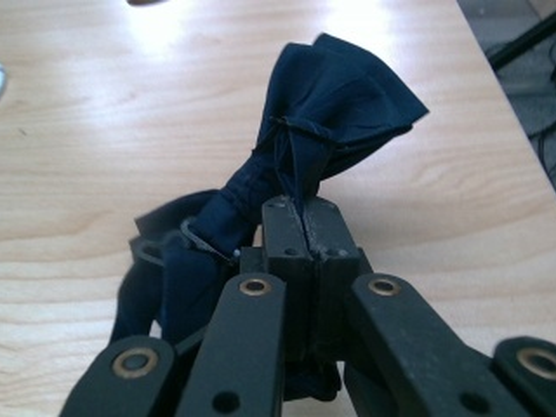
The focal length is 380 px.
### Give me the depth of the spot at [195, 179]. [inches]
7.3in.

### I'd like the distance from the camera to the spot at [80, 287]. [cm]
15.4cm.

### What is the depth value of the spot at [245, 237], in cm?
11.3cm.

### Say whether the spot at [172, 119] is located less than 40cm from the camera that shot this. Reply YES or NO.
YES.

